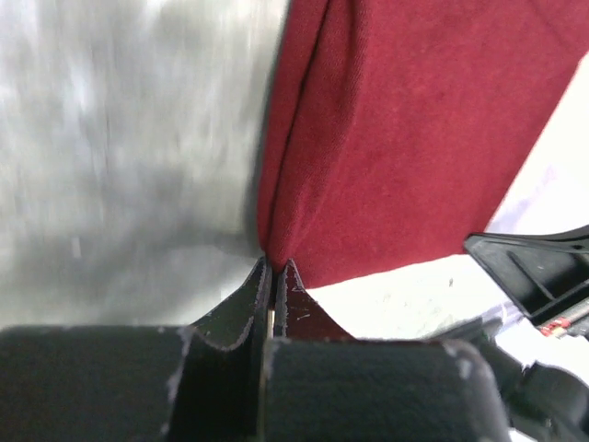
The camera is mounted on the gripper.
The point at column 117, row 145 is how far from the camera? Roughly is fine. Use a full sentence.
From the viewpoint of this photo, the point at column 117, row 145 is 11 centimetres away.
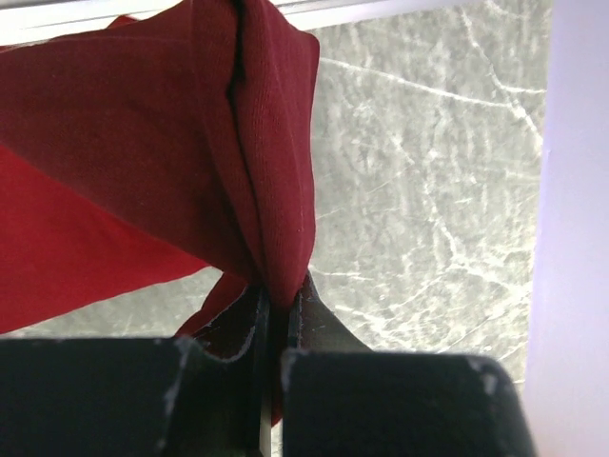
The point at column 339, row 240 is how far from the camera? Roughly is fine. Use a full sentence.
From the viewpoint of this photo, the point at column 339, row 240 is 44 centimetres away.
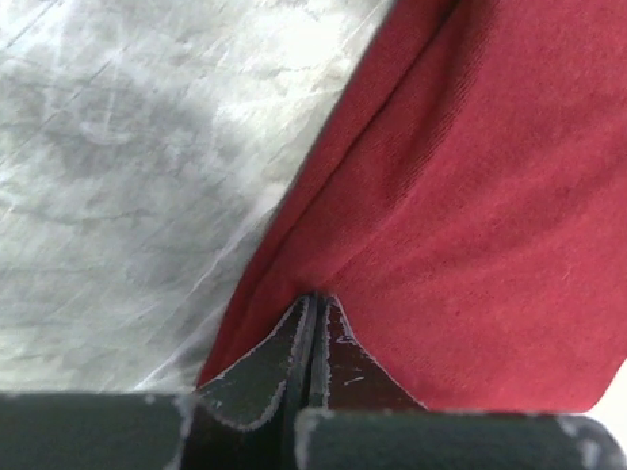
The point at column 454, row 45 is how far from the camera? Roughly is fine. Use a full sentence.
From the viewpoint of this photo, the point at column 454, row 45 is 12 centimetres away.
